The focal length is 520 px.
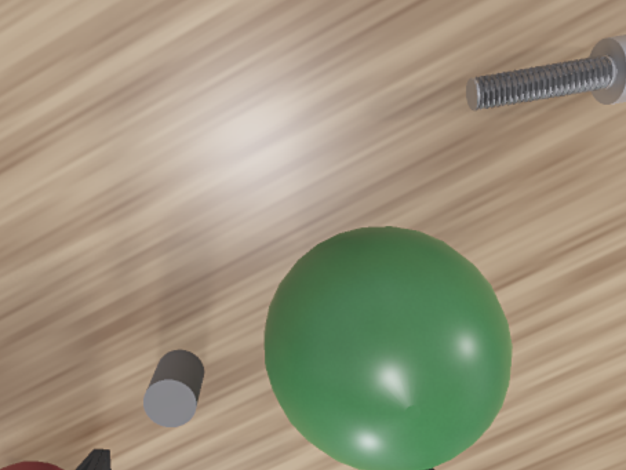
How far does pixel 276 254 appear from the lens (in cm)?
17.7

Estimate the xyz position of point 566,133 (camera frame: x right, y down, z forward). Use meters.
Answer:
(0.079, -0.032, 0.174)

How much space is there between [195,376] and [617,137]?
0.156m

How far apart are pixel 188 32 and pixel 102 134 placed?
0.042 m

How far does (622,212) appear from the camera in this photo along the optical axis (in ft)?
0.599

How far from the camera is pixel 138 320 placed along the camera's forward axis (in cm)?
17.9

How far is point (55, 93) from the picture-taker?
15.8cm

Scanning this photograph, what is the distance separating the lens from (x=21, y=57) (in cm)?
15.4

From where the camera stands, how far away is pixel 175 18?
0.155 meters

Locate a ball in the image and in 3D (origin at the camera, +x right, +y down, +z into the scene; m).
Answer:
(388, 350), at (0.016, 0.026, 0.118)

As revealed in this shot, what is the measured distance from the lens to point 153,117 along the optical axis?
162 millimetres

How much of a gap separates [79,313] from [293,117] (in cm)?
10.0

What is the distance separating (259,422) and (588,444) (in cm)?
12.1

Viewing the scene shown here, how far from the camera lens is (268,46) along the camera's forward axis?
0.524 ft

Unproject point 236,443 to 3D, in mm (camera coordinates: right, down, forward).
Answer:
(-29, 77, 194)

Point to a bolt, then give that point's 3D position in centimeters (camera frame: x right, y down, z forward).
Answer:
[601, 73], at (8.1, -4.6, 15.7)

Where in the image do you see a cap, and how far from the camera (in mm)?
(174, 389), 163 mm
